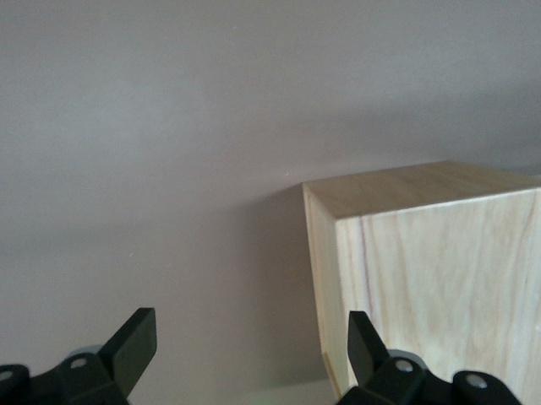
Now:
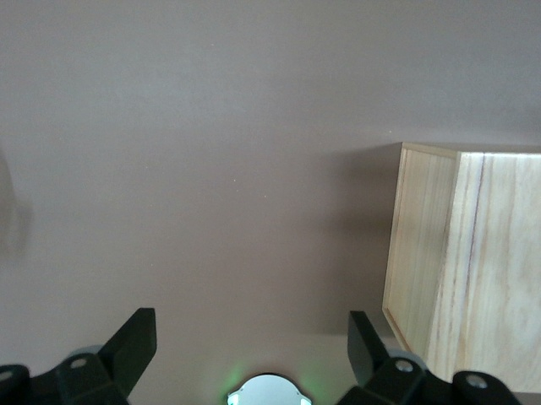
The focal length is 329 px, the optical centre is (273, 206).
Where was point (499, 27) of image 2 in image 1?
[375, 48]
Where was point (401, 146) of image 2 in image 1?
[301, 187]
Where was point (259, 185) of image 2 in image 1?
[159, 255]
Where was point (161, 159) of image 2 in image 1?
[43, 248]
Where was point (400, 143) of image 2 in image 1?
[300, 184]
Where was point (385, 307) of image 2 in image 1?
[323, 351]
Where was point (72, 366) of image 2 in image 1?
on the gripper
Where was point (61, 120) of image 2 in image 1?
out of view
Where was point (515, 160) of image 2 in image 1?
[394, 217]
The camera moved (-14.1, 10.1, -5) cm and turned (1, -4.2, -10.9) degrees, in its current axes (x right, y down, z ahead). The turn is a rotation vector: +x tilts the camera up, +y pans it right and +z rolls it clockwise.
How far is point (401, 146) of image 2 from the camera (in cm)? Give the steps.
In image 1: (301, 187)
Lens distortion: small
Corrected for the turn = (301, 187) rotated by (-1, 4.2, 10.9) degrees = (328, 201)
Shift in x = 328 - 401 = -73 px
Pixels from centre = 328 - 273 = 55 px
Depth = (focal length * move right - pixels from centre * move ahead) / shift = (329 * (-14.1) - 55 * (-5)) / (-73) = (-4638.9 - (-275)) / (-73) = -4363.9 / (-73) = 59.8 cm
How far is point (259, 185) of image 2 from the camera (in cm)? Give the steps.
In image 1: (159, 255)
Lens distortion: small
Corrected for the turn = (159, 255) rotated by (-1, 4.2, 10.9) degrees = (178, 240)
Shift in x = 178 - 259 = -81 px
Pixels from centre = 178 - 273 = -95 px
Depth = (focal length * move right - pixels from centre * move ahead) / shift = (329 * (-14.1) - (-95) * (-5)) / (-81) = (-4638.9 - 475) / (-81) = -5113.9 / (-81) = 63.1 cm
